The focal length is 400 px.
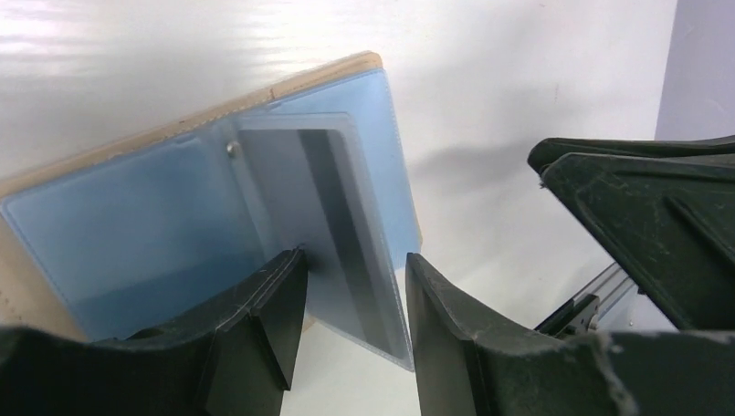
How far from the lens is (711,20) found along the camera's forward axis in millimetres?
480

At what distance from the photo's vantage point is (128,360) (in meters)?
0.043

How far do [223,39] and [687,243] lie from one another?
167mm

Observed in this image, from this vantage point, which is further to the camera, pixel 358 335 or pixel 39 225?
pixel 358 335

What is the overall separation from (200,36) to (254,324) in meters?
0.099

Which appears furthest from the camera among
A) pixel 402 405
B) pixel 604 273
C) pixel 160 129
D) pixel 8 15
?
pixel 604 273

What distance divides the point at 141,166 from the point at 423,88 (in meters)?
0.138

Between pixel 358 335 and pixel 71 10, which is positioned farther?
pixel 358 335

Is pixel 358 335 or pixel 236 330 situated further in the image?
pixel 358 335

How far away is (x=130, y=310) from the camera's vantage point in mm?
127

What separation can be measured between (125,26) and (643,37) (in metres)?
0.482

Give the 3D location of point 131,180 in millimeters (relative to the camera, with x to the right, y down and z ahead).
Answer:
(-74, -9, 123)

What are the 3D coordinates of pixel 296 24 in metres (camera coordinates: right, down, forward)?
(-0.028, -0.071, 0.153)

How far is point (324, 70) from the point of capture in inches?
6.50

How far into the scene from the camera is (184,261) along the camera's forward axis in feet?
0.446

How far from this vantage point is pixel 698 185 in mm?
122

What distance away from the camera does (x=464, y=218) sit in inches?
9.95

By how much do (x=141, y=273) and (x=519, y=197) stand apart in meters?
0.253

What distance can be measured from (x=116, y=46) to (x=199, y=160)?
0.040 meters

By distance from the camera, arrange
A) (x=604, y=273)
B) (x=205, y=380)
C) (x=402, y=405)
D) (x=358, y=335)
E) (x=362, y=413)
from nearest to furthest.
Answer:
(x=205, y=380) < (x=358, y=335) < (x=362, y=413) < (x=402, y=405) < (x=604, y=273)

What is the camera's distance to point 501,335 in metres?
0.071

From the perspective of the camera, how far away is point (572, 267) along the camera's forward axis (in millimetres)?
399

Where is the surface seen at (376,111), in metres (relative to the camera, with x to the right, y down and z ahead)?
(0.004, -0.044, 0.182)
